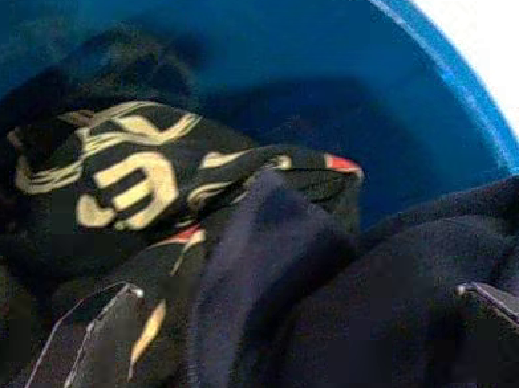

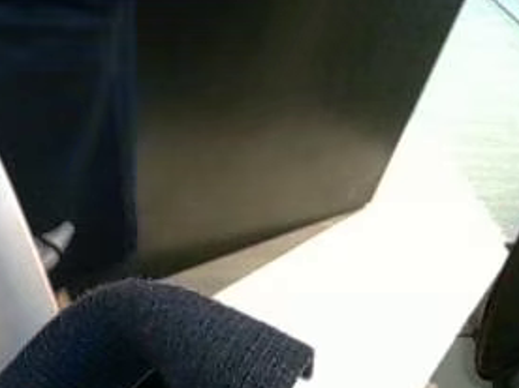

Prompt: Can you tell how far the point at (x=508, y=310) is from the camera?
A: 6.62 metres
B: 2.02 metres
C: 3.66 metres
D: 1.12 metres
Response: D

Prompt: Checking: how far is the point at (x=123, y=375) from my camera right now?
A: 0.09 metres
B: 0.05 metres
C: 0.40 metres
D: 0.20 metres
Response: A

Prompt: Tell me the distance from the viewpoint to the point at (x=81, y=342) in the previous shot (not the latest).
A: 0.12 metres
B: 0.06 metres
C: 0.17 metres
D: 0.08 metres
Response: D

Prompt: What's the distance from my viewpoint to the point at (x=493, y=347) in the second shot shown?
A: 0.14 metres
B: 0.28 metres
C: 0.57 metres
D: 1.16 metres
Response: D

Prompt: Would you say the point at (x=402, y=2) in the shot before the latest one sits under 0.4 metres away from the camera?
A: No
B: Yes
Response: B

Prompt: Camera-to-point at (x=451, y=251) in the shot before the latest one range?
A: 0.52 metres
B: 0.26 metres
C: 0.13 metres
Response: C

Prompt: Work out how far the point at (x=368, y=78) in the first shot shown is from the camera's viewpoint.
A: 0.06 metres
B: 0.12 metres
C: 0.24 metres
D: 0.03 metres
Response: C

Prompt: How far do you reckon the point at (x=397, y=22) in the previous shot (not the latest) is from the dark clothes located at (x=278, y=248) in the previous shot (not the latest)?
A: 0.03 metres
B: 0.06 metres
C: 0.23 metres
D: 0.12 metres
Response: D

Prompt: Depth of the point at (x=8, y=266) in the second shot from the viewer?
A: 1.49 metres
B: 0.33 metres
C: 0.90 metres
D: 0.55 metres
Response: B

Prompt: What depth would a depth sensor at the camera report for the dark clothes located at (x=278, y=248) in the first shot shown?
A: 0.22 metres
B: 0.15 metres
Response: B

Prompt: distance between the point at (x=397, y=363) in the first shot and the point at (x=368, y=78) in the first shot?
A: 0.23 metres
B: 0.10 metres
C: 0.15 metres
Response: C

